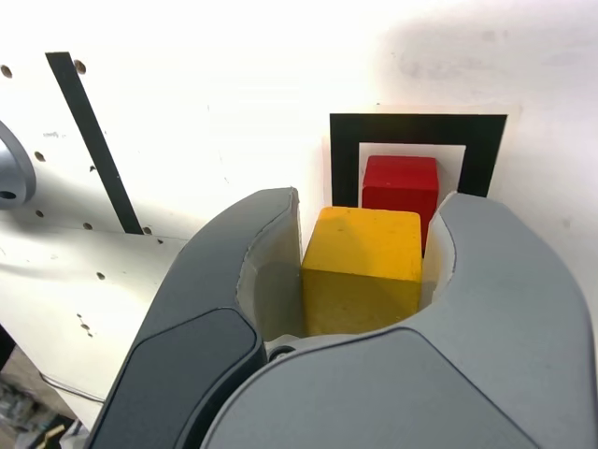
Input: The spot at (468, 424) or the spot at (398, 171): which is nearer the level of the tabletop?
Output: the spot at (398, 171)
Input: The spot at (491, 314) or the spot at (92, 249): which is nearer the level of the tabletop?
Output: the spot at (92, 249)
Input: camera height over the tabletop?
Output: about 0.214 meters
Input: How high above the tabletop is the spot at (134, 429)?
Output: about 0.194 meters
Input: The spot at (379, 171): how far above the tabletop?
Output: about 0.023 meters
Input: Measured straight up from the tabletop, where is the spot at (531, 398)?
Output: about 0.180 meters
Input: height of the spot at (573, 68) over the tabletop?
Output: about 0.000 meters
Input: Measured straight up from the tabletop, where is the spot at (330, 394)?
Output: about 0.185 meters
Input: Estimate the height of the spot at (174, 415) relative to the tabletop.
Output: about 0.191 meters
